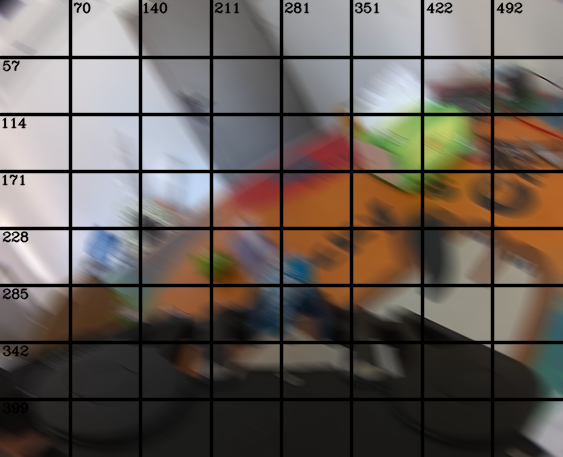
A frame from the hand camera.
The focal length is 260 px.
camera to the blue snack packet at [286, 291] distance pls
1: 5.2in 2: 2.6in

1

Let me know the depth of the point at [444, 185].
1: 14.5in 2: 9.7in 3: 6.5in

2

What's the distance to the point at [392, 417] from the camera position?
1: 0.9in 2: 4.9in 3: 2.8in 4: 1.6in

4

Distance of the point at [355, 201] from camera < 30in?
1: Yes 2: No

1

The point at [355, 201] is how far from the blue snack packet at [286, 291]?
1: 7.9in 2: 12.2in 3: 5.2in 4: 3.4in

1

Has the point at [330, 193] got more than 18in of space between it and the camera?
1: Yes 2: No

2

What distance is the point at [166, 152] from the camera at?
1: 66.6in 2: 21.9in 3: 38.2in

1

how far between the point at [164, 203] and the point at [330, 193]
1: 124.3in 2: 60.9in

2

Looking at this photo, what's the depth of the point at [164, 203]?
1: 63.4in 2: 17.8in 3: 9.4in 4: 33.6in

1

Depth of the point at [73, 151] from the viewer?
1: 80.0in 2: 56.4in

2

